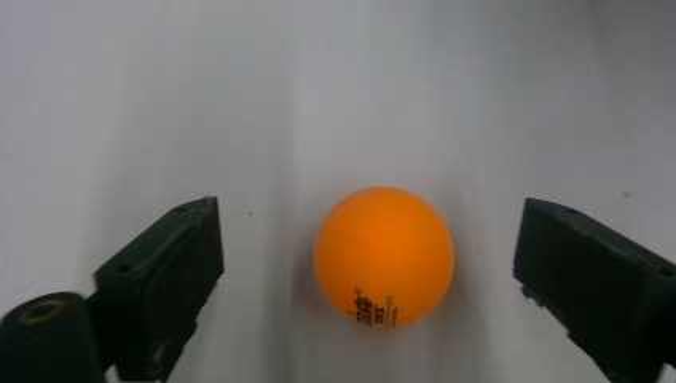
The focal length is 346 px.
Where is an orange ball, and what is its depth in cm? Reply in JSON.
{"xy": [385, 257], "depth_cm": 8.7}
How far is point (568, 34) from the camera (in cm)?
14.3
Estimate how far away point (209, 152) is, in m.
0.142
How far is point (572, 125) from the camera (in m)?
0.132
